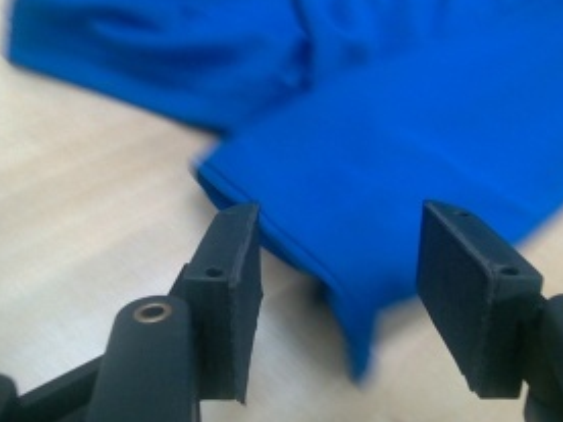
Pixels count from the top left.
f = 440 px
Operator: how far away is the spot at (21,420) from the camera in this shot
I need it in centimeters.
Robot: 5.9
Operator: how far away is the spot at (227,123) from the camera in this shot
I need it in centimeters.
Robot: 17.5
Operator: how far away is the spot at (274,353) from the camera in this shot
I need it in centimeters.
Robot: 13.6
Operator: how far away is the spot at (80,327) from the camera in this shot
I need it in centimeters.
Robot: 13.2
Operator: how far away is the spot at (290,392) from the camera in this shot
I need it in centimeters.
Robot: 13.1
